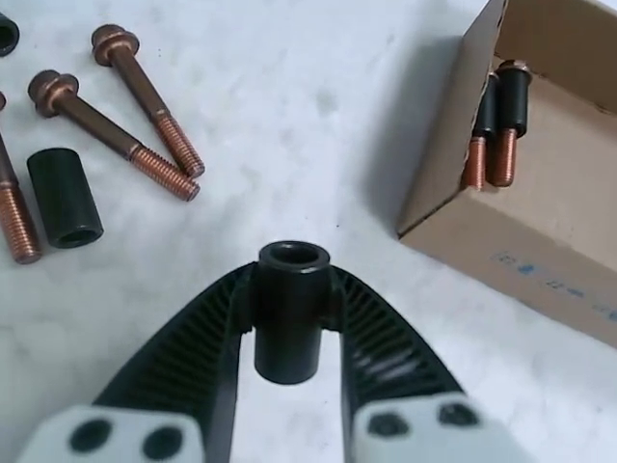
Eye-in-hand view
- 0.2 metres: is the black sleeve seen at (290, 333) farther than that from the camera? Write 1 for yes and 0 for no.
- 0
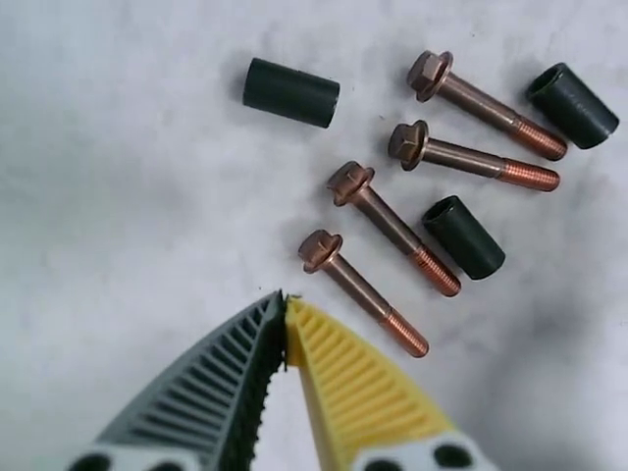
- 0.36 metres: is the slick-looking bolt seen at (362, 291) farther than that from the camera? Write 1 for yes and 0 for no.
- 0
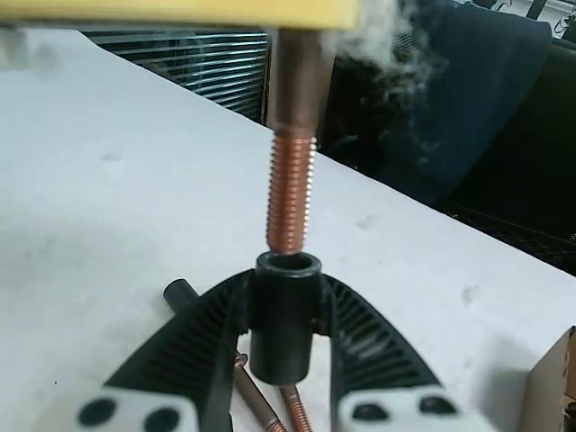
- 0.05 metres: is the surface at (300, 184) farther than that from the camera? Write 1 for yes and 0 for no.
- 1
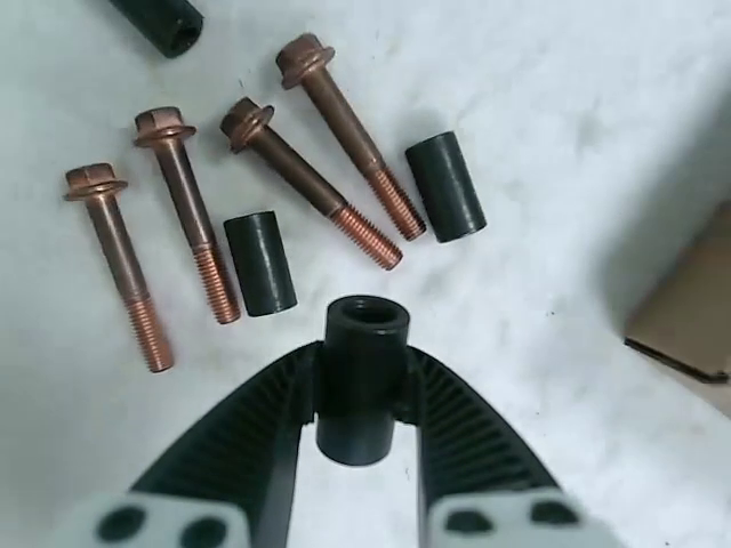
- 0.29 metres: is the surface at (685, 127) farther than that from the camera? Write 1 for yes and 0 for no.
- 0
